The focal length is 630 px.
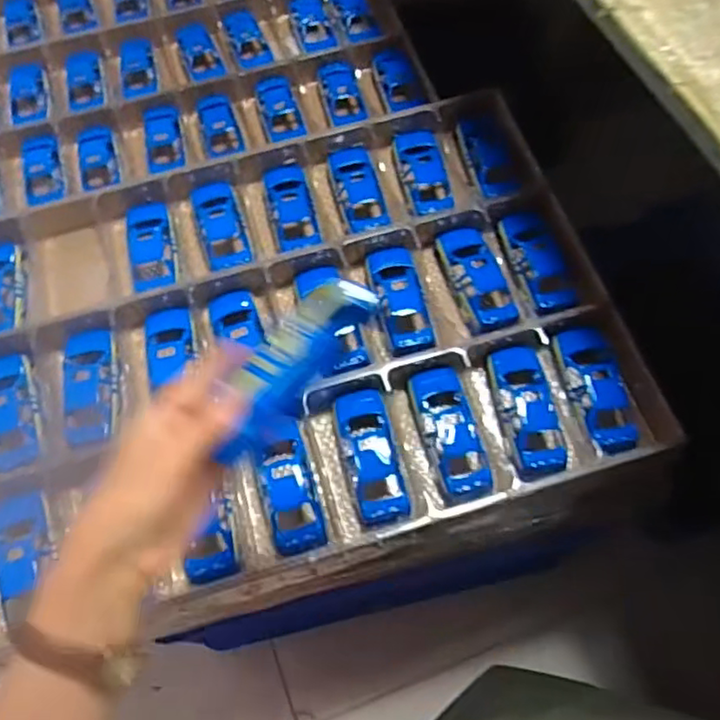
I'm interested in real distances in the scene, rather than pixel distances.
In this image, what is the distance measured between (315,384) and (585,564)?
549 mm

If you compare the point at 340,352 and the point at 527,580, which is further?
the point at 527,580

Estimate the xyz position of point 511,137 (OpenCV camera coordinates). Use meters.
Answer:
(0.174, -0.255, 0.723)

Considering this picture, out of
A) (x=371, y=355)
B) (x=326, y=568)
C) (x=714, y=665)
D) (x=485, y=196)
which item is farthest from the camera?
(x=714, y=665)

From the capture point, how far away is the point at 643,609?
95.6 centimetres

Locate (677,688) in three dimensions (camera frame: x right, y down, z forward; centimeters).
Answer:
(44.4, 45.9, 88.4)

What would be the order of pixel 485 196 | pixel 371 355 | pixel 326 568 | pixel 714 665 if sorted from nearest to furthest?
1. pixel 326 568
2. pixel 371 355
3. pixel 485 196
4. pixel 714 665

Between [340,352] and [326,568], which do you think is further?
[340,352]

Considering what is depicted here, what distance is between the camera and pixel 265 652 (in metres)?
0.948

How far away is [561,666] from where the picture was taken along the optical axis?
35.50 inches

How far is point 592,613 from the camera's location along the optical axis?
0.902 meters

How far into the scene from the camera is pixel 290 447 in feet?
1.978

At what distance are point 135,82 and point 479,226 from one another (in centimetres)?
56.3

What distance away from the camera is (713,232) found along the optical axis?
3.225 ft

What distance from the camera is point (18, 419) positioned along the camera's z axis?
624 millimetres

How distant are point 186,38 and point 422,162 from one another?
434 millimetres

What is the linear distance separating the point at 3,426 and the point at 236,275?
27.5 cm

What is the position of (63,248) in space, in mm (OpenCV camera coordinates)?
(-345, -129, 731)

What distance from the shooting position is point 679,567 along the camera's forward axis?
0.931m

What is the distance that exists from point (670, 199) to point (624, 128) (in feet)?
0.562

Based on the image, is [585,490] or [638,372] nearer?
[638,372]

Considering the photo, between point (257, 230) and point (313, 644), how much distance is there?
0.626m

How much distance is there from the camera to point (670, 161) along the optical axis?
1.057 m
